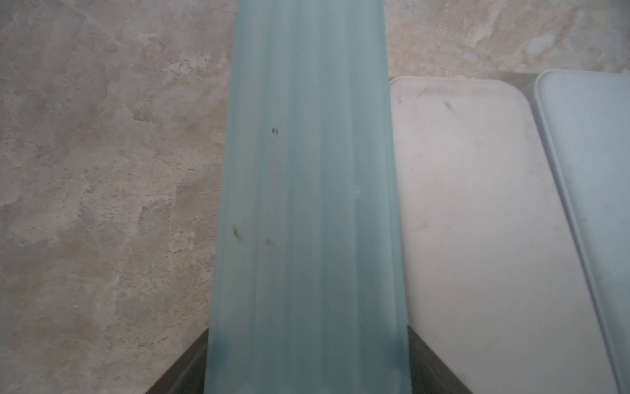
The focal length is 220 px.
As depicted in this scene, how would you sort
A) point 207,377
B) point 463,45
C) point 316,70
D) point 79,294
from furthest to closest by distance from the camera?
point 463,45 > point 79,294 > point 316,70 > point 207,377

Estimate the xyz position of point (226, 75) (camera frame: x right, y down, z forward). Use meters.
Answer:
(-0.058, -0.088, 0.160)

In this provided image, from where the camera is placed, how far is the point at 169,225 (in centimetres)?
13.2

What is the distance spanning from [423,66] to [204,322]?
0.219 meters

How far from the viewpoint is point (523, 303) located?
0.102 meters

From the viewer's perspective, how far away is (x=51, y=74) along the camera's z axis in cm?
15.6

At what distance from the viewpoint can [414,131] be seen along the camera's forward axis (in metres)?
0.121

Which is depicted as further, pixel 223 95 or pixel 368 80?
pixel 223 95

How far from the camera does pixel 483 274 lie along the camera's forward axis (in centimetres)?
10.4

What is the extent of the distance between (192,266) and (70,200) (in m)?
0.086

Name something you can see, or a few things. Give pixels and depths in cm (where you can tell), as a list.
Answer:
- white case (470, 221): 11.1 cm
- pale blue case (597, 170)
- teal pencil case (306, 170)

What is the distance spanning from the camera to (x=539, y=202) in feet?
0.378

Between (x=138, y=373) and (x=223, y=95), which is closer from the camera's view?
(x=138, y=373)

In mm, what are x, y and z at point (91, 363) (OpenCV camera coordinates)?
(-110, 75, 112)

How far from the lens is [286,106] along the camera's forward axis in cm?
9.3

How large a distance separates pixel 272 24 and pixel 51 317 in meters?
0.180

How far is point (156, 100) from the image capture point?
0.153 meters

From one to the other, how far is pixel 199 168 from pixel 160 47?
99 millimetres
